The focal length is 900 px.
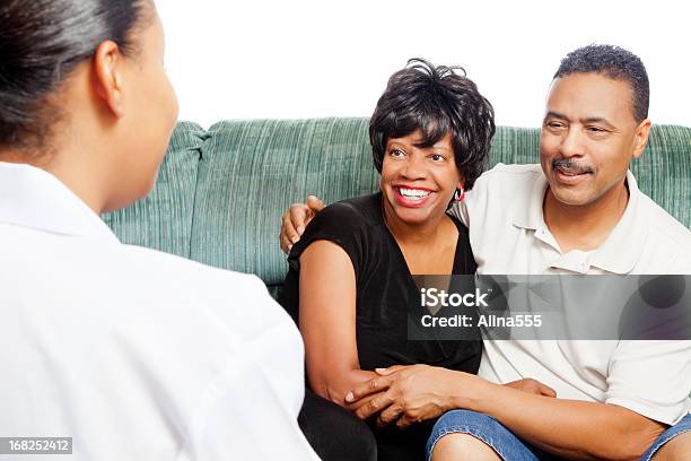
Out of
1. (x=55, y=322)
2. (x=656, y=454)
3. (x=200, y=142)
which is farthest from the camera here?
(x=200, y=142)

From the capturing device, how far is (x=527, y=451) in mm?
1654

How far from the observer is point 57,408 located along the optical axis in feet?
1.95

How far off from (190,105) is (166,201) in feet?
2.15

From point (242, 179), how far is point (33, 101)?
1.70 meters

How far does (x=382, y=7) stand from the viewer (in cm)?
281

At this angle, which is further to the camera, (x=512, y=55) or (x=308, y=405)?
(x=512, y=55)

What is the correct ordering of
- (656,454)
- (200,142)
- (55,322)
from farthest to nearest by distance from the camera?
(200,142)
(656,454)
(55,322)

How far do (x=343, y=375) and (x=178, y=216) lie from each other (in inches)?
36.4

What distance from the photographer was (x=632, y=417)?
1.64m

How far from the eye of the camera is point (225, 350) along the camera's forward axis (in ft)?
1.94

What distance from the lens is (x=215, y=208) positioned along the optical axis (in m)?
2.43

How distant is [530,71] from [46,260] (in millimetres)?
2389

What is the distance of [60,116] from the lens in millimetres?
725

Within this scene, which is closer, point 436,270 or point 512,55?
point 436,270

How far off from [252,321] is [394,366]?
3.87 ft

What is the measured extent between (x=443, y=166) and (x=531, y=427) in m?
0.55

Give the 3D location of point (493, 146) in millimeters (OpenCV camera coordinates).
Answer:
(382, -217, 2307)

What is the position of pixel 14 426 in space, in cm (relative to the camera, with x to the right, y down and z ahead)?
(-23, 13, 61)

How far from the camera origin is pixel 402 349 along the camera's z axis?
183 centimetres

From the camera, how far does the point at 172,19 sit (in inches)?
116

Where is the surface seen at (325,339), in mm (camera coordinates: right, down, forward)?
(-38, 208, 1715)

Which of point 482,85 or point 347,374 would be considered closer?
point 347,374
